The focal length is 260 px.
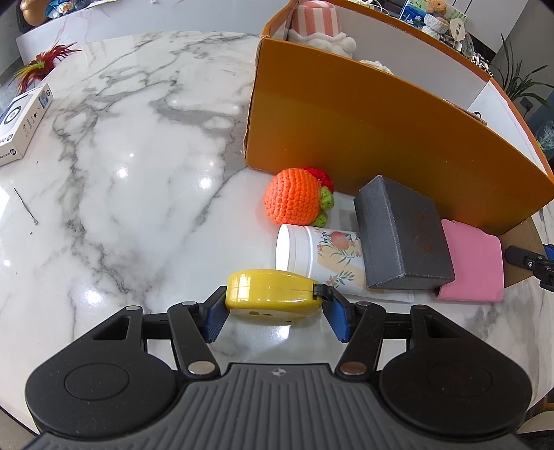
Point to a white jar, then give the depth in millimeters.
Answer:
(312, 253), 152 millimeters

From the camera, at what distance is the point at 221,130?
22.2 centimetres

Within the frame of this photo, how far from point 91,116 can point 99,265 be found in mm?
180

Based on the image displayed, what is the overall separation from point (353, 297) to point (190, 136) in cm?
18.9

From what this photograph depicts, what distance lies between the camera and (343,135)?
15.6 cm

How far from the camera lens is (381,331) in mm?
78

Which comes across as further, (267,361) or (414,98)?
(267,361)

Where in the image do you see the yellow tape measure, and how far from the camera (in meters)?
(274, 289), 0.122 meters

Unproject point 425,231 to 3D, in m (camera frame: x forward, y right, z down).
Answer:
(0.158, 0.101, 0.000)

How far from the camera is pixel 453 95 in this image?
0.269 m

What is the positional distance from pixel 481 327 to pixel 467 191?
13.0 centimetres

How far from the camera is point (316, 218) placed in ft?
0.554

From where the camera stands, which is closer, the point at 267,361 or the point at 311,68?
the point at 311,68

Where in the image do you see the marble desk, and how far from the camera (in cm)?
(139, 155), 19.6 cm

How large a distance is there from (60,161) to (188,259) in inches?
7.02

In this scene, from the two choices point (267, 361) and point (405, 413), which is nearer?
point (405, 413)

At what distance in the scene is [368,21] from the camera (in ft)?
0.713

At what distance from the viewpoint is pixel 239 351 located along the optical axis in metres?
0.147

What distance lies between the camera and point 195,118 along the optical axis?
0.225m

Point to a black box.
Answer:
[402,235]

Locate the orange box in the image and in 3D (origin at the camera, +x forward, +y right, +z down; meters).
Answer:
(364,138), at (0.153, 0.055, -0.060)

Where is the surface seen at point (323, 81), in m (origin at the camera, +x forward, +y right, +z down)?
(0.123, 0.025, -0.083)
